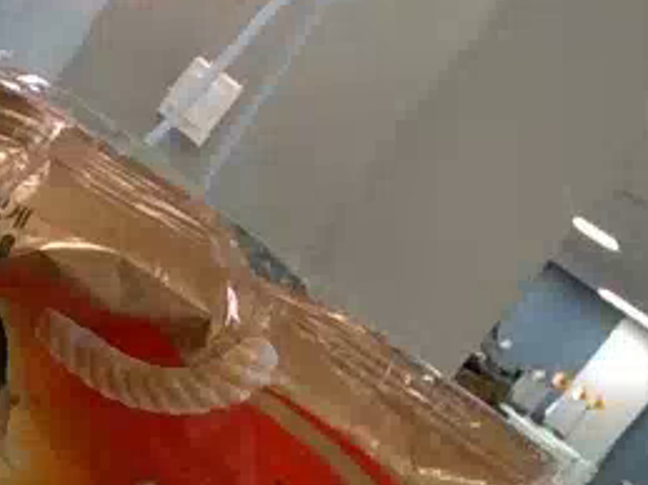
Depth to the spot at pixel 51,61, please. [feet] 6.2 feet from the camera.
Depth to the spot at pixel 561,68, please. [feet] 5.5 feet from the camera.
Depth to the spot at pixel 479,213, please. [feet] 5.7 feet from the camera.
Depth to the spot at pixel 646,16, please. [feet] 5.9 feet from the camera.
